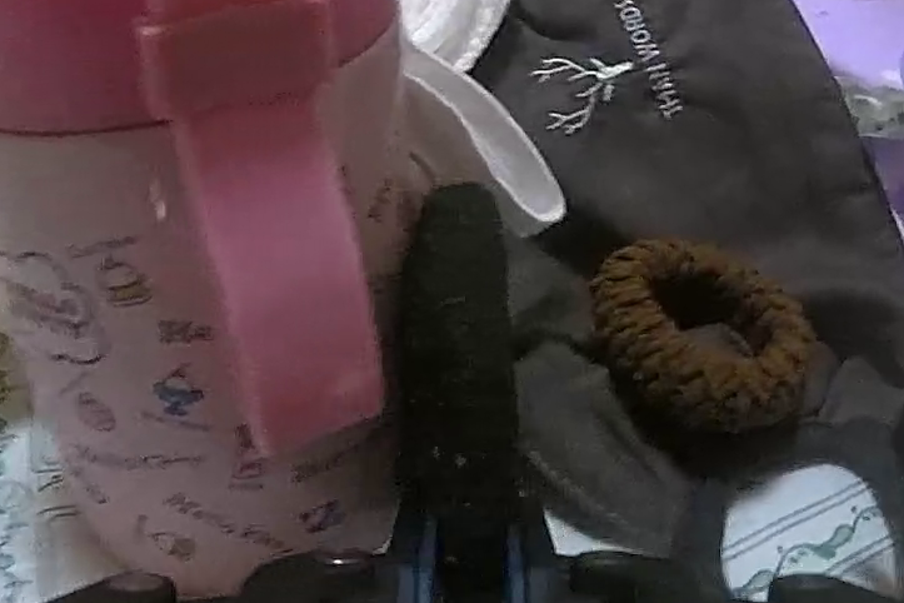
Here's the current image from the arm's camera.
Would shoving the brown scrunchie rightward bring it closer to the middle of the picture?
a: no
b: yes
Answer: a
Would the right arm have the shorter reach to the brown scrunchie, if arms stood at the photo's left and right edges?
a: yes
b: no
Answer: a
